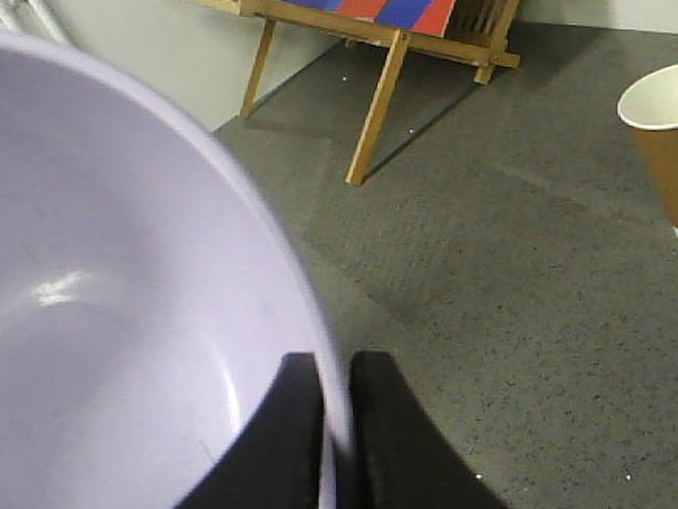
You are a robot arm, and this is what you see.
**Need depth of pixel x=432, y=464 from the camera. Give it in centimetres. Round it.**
9cm.

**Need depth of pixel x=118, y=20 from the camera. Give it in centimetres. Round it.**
121cm.

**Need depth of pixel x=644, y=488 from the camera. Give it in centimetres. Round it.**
50cm.

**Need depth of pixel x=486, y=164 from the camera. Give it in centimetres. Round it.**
87cm.

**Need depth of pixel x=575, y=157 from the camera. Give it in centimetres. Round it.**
80cm.

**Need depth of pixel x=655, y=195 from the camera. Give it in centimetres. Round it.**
70cm.

